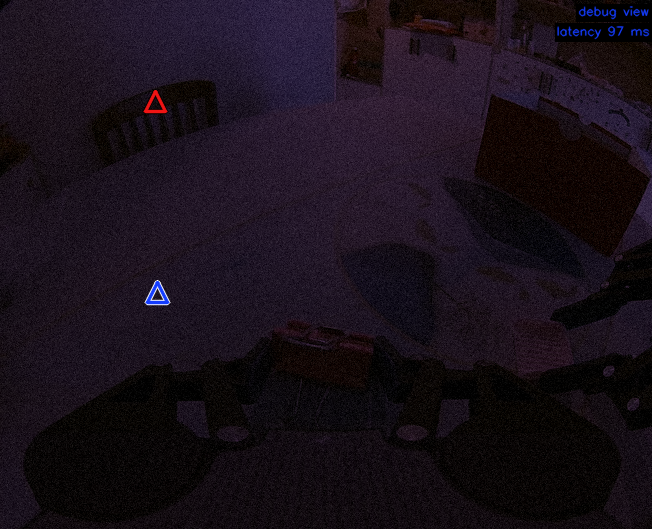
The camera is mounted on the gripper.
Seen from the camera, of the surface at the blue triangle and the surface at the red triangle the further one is the surface at the red triangle.
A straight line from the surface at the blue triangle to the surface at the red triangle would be 943 mm long.
